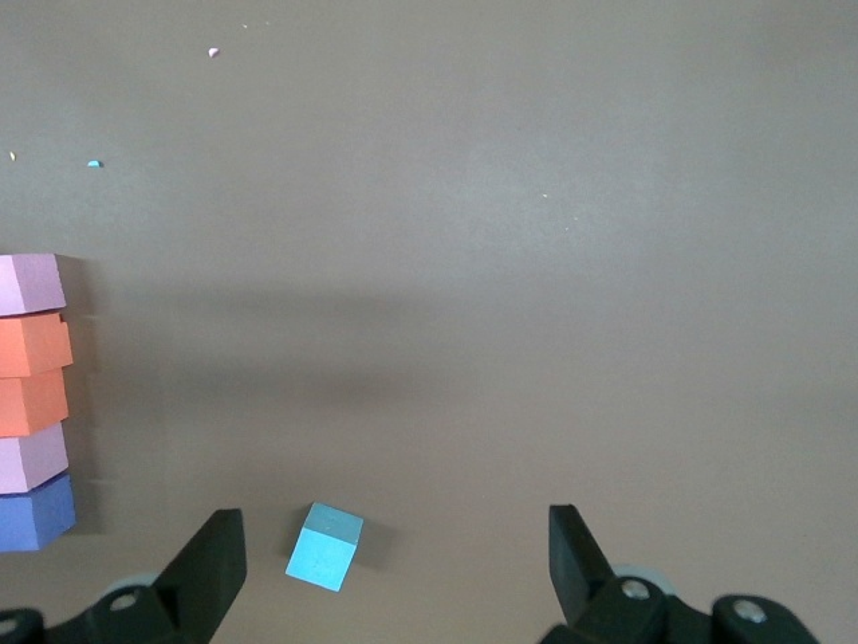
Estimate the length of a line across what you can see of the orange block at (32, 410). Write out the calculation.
True size: about 5.7 cm
Edges: (27, 377), (35, 430)
Apparent size = sqrt((35 - 27)^2 + (430 - 377)^2) = 54 px
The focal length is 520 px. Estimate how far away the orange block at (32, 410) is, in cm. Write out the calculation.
Distance from the camera = focal length * true size / apparent size = 520 * 5.7 / 54 = 54.9 cm
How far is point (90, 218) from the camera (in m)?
0.557
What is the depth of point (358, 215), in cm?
55.6
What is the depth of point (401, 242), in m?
0.559
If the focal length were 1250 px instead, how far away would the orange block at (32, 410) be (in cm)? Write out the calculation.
Distance from the camera = focal length * true size / apparent size = 1250 * 5.7 / 54 = 131.9 cm
